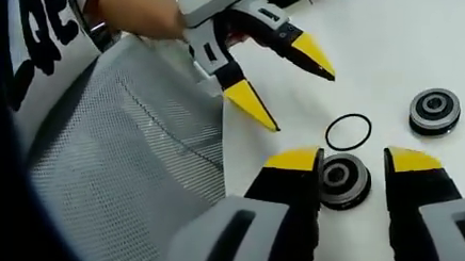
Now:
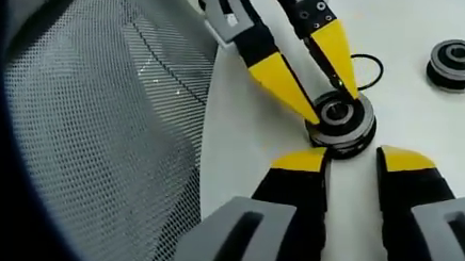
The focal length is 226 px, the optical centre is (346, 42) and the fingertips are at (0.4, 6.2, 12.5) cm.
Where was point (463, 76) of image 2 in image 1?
[441, 124]
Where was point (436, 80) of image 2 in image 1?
[419, 130]
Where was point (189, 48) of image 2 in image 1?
[196, 119]
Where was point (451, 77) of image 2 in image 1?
[431, 127]
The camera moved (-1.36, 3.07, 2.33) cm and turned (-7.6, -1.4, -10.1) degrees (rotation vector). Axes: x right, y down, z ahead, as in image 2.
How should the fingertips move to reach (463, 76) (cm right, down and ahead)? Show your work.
In image 1: (441, 124)
Lens distortion: too large to triangulate
Depth by eye ~ 13.7 cm
Right of the camera ~ 7.9 cm
Down from the camera ~ 2.2 cm
Offset = (right, down, depth) - fingertips = (7.9, 2.2, 13.7) - (0.4, 6.2, 12.5) = (7.5, -4.0, 1.2) cm
If I closed now, would that point be between the fingertips? no
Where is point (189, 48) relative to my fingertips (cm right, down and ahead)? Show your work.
In image 1: (196, 119)
Lens distortion: too large to triangulate
Depth by eye ~ 23.1 cm
Right of the camera ~ -19.4 cm
Down from the camera ~ 0.7 cm
Offset = (right, down, depth) - fingertips = (-19.4, 0.7, 23.1) - (0.4, 6.2, 12.5) = (-19.8, -5.5, 10.6) cm
If I closed now, would that point be between the fingertips? no
